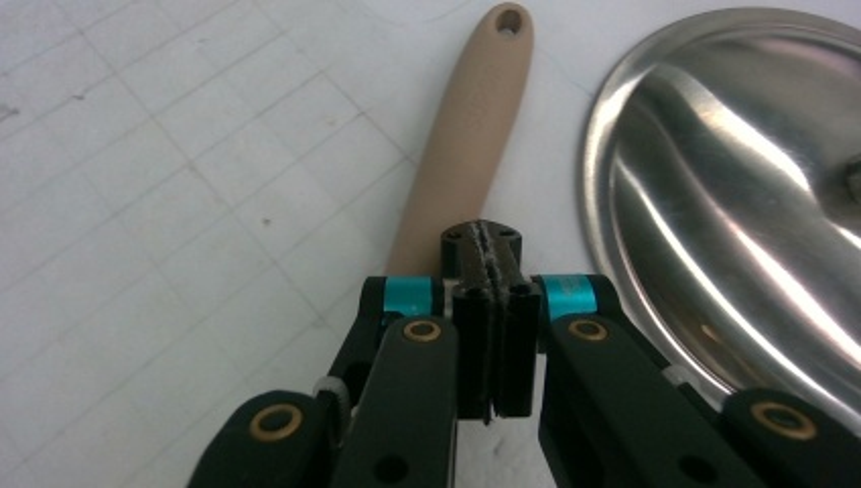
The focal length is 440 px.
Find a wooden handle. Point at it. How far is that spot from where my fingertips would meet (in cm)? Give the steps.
Where the fingertips would meet: pixel (465, 269), depth ≈ 11.2 cm
Wooden handle: pixel (480, 106), depth ≈ 12.5 cm
Forward = object depth - fingertip depth = 12.5 - 11.2 = 1.3 cm
Right of the fingertips ≈ 0.5 cm
Down from the fingertips ≈ -4.5 cm
Straight-line distance = √(forward² + right² + down²) = √(1.3² + 0.5² + (-4.5)²) = 4.7 cm
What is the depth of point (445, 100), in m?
0.13
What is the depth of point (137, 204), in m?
0.12
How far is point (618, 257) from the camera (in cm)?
12.3
